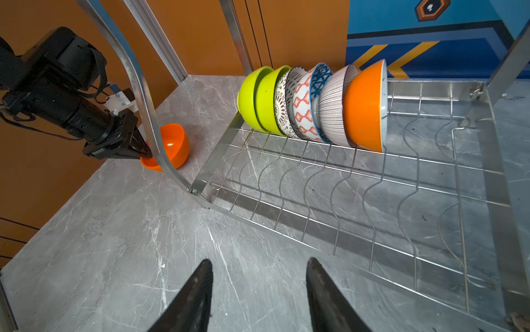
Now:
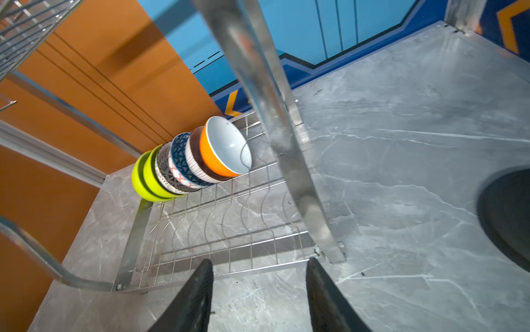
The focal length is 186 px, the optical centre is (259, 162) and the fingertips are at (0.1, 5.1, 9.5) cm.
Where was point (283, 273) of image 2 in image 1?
[391, 295]
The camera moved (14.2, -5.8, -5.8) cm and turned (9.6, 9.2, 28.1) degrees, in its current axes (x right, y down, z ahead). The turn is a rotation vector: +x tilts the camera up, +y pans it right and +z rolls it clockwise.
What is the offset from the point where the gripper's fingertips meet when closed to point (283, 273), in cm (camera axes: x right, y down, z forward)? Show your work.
Same point in image 1: (391, 295)
Lens distortion: small
Without the rotation = (391, 295) rotated by (-9.6, -9.2, -28.1) degrees = (413, 252)
Disparity in x = 413 - 283 = 130 px
Pixels from centre = 413 - 259 = 154 px
Depth = (focal length · move right - pixels from centre · move ahead) / disparity = (186 · 14.2 - 154 · (-5.8)) / 130 = (2641.2 - (-893.2)) / 130 = 3534.4 / 130 = 27.2 cm
Right of the camera ≈ 3.5 cm
Down from the camera ≈ 15.2 cm
From the fingertips = (right, down, depth) - fingertips = (3.5, 15.2, 27.2) - (0.1, 5.1, 9.5) = (3.4, 10.1, 17.7) cm
Would the fingertips close on that exact spot? no
